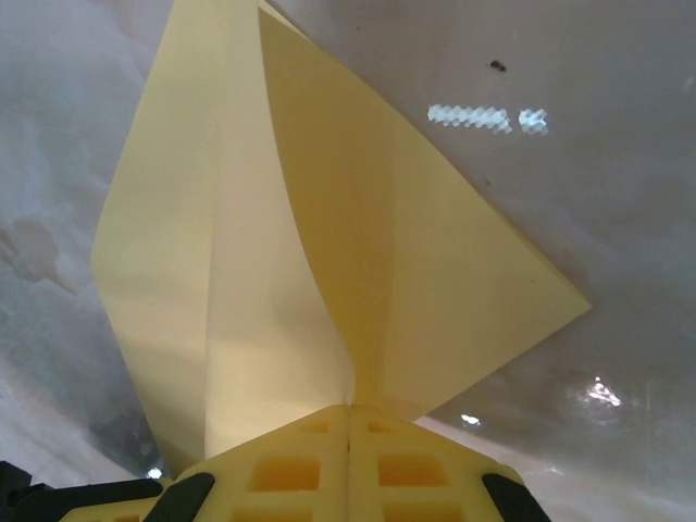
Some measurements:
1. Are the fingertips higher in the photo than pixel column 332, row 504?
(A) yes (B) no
A
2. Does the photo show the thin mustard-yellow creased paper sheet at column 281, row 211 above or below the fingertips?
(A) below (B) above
B
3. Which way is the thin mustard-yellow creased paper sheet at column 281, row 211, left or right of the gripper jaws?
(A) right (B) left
B
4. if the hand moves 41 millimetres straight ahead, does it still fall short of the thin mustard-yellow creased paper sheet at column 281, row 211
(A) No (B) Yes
A
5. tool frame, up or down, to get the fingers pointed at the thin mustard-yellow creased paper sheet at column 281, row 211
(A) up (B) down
A
